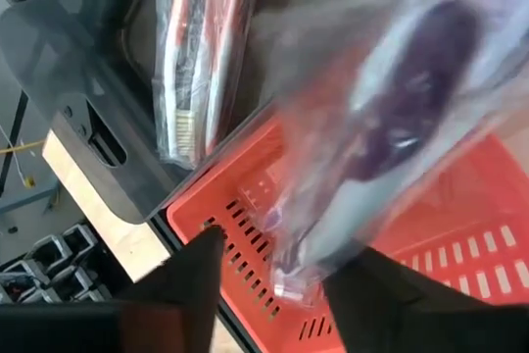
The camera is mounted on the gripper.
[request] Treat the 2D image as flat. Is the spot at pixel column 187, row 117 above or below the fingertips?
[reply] above
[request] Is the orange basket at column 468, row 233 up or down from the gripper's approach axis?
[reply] down
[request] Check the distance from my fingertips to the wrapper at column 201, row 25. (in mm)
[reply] 103 millimetres
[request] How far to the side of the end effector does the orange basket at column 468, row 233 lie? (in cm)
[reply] right by 10.1 centimetres
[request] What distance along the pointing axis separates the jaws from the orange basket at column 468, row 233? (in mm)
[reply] 38 millimetres
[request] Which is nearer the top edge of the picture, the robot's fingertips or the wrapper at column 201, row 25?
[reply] the wrapper at column 201, row 25
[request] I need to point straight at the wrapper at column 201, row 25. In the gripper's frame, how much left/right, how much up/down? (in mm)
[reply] left by 27 millimetres, up by 73 millimetres
